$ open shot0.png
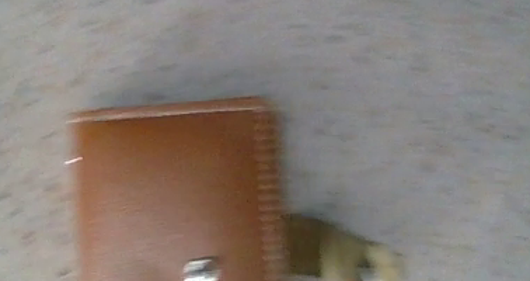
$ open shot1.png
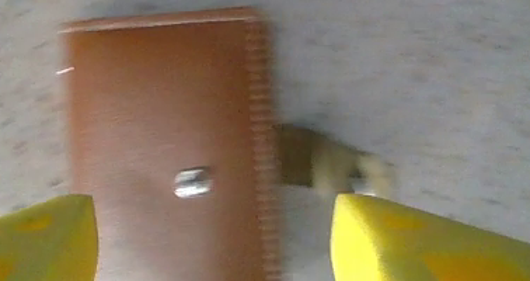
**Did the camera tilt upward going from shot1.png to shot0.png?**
yes

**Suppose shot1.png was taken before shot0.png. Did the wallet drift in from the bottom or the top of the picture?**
the top

